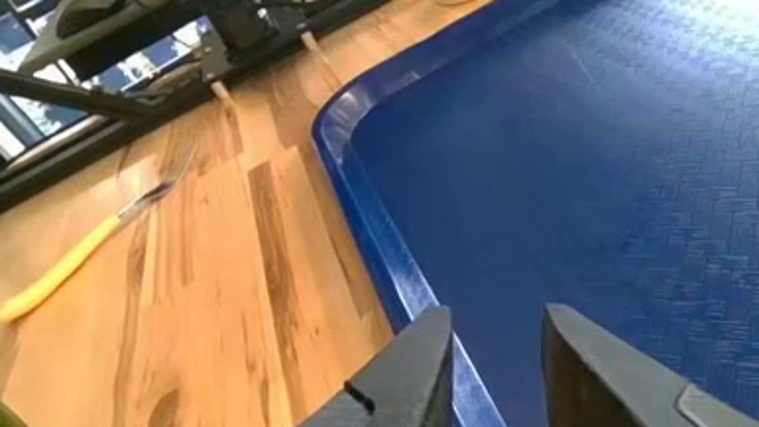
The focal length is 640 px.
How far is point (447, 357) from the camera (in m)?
0.087
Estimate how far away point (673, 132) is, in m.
0.328
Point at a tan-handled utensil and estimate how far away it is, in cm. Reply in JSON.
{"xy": [30, 298], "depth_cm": 47.0}
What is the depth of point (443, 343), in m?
0.087
